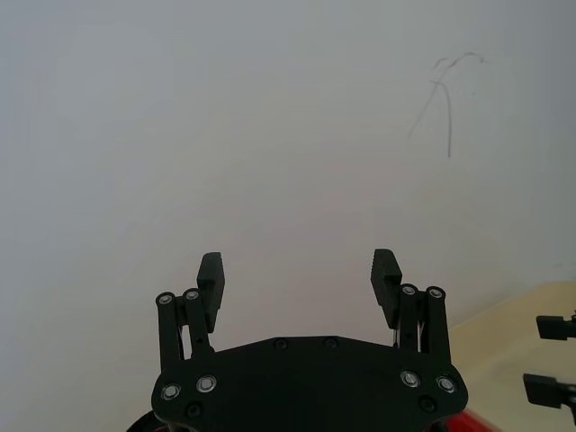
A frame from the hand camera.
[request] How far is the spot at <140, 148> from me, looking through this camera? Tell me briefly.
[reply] The spot at <140, 148> sits about 32.6 cm away.
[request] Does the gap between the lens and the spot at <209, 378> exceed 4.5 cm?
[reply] Yes.
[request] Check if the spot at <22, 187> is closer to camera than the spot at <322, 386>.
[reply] No.
